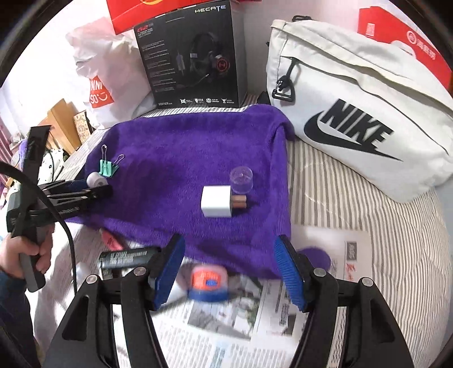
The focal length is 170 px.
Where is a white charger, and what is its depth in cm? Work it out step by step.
Pixel: (217, 201)
Endpoints: (201, 201), (246, 201)
Apparent size = 246 - 201 = 45 px
Real size ≈ 4.5 cm
Distance = focal length · real size / apparent size = 170 · 4.5 / 45 = 17.0 cm
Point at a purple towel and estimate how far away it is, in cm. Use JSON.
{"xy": [175, 155], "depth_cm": 25.6}
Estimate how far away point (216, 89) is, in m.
0.309
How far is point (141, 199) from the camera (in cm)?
21.1
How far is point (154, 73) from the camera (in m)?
0.293
